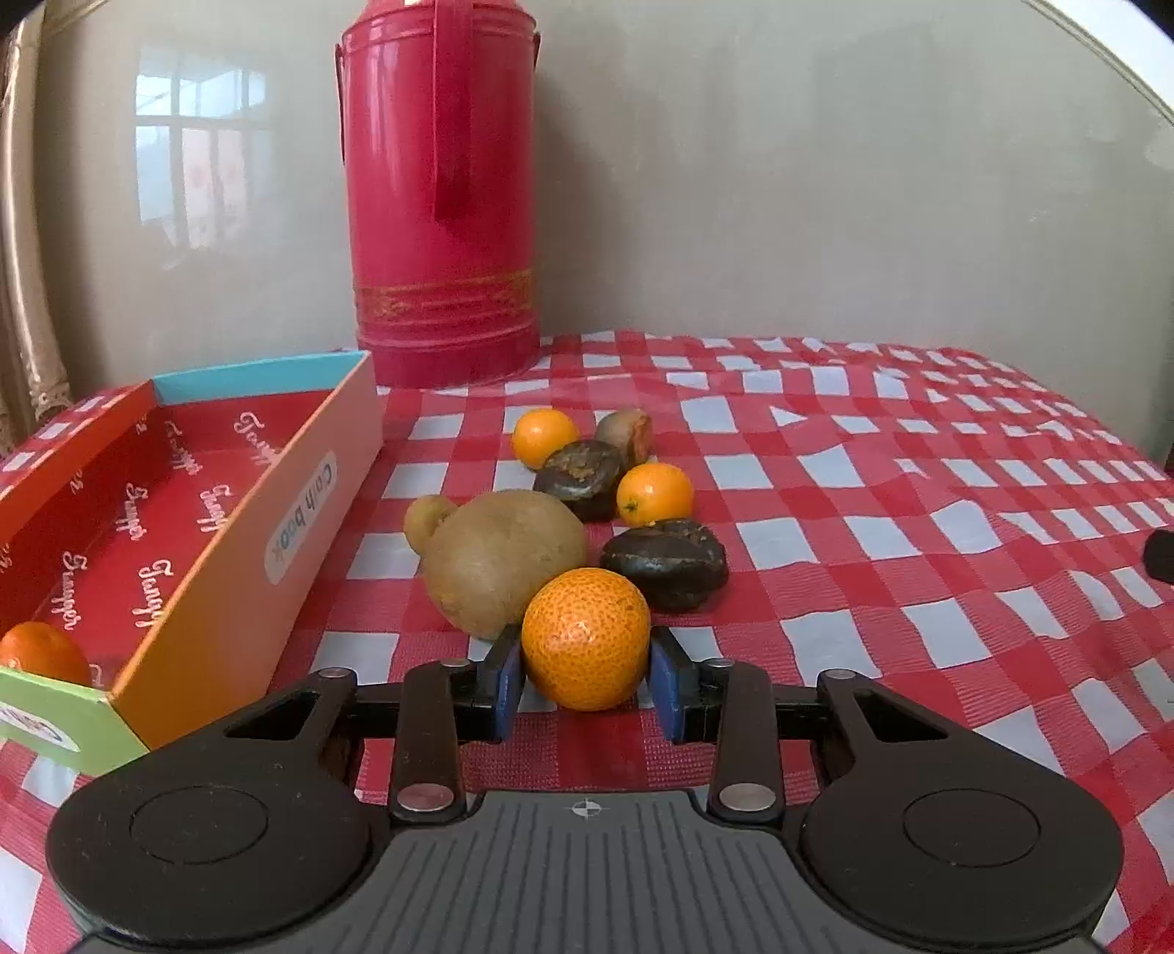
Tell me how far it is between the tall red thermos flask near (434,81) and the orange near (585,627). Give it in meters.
0.309 m
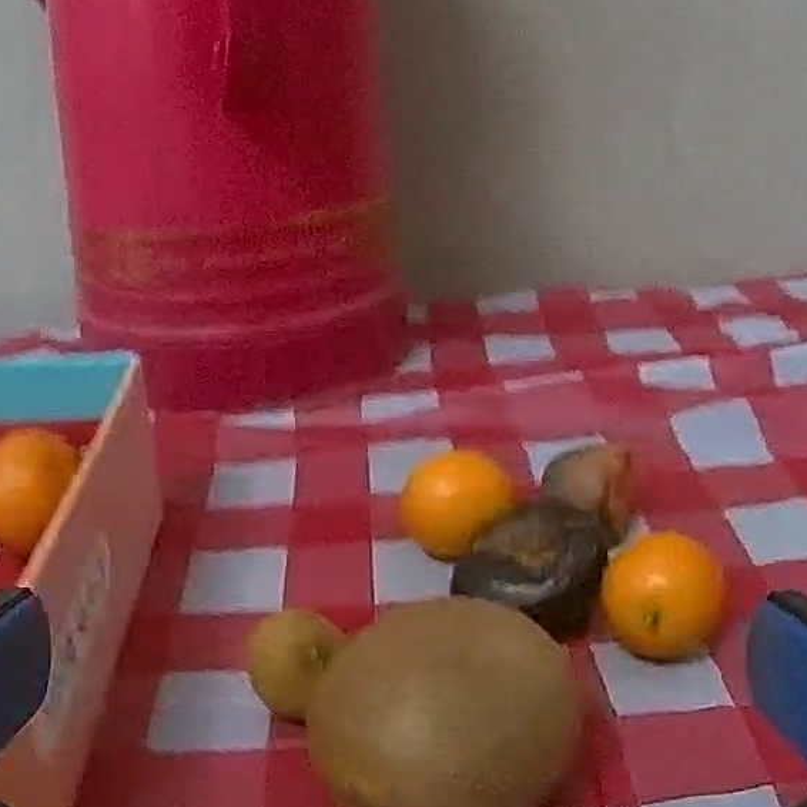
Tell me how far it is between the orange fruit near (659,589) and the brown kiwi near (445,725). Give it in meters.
0.080 m
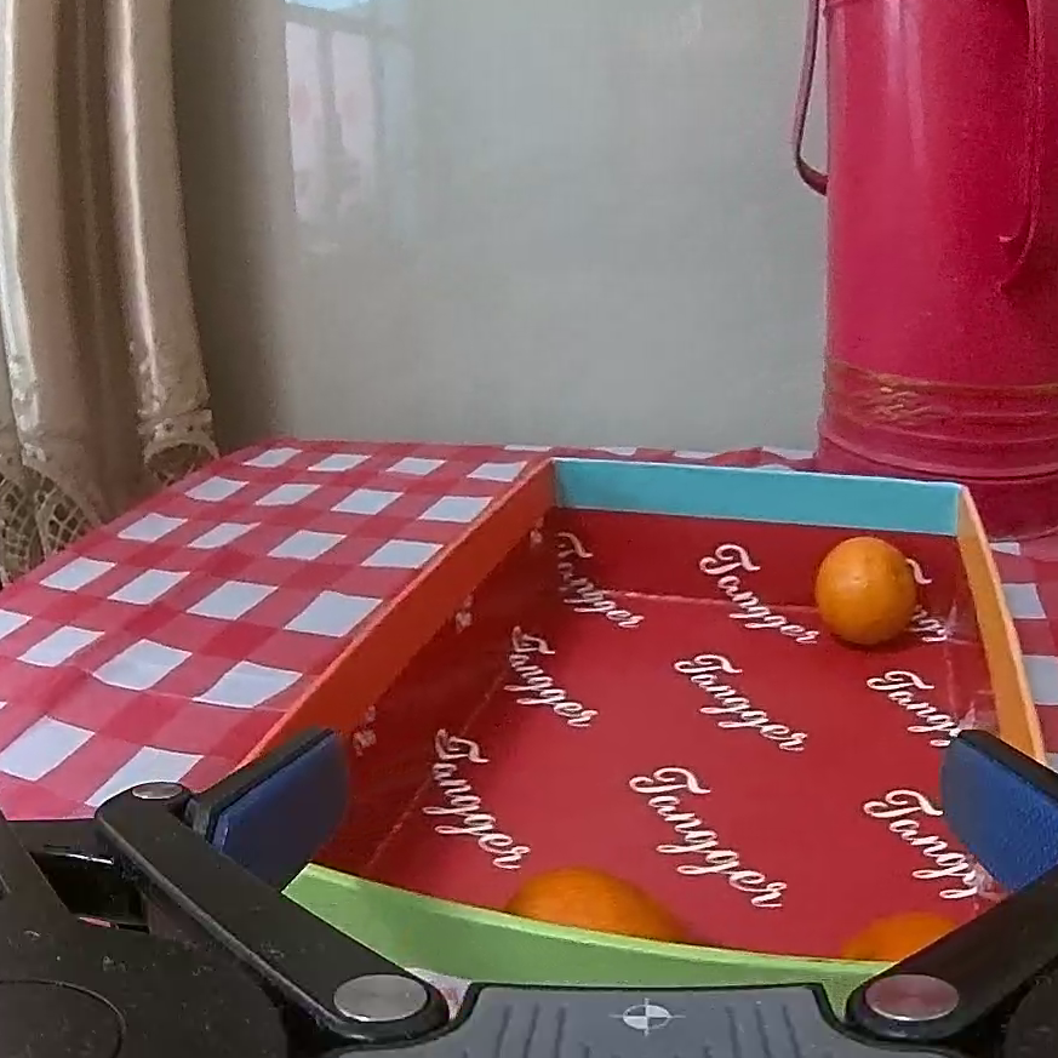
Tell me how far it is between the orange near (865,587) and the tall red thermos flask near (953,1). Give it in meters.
0.264 m
